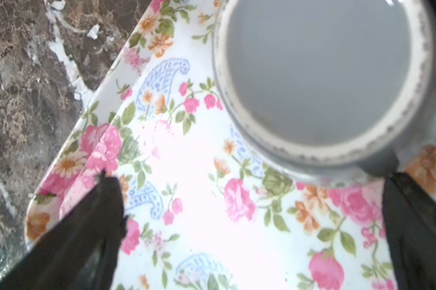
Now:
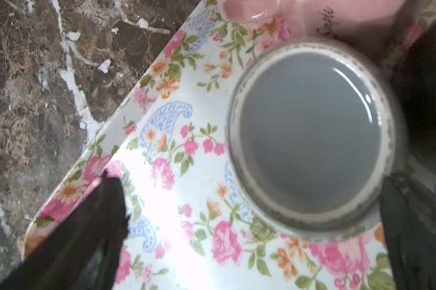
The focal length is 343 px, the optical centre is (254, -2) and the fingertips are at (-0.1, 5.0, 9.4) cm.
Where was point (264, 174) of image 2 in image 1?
[265, 107]
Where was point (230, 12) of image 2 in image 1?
out of view
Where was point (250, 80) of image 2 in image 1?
out of view
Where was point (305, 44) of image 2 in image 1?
out of view
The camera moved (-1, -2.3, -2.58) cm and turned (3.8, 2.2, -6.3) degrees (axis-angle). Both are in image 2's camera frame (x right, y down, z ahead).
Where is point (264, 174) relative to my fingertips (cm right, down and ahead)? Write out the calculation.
Same point in image 1: (265, 107)
Lens distortion: small, but non-square pixels can throw off triangulation
Depth by eye ≈ 11.1 cm
Right of the camera ≈ 0.3 cm
Down from the camera ≈ 5.4 cm
From the fingertips = (right, down, depth) − fingertips = (0.3, 5.4, 11.1) − (-0.1, 5.0, 9.4) = (0.4, 0.4, 1.7) cm
If I closed now, would that point be between the fingertips? maybe
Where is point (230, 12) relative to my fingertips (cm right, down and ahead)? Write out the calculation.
Same point in image 1: out of view, so can't triangulate
Depth by eye ≈ 20.9 cm
Right of the camera = (x − centre x) × depth ÷ focal length = (230 − 254) × 20.9 ÷ 343 = -1.5 cm
Down from the camera = (y − centre y) × depth ÷ focal length = (12 − (-2)) × 20.9 ÷ 343 = 0.9 cm
From the fingertips = (right, down, depth) − fingertips = (-1.5, 0.9, 20.9) − (-0.1, 5.0, 9.4) = (-1.4, -4.1, 11.5) cm
If I closed now, would that point be between the fingertips? no
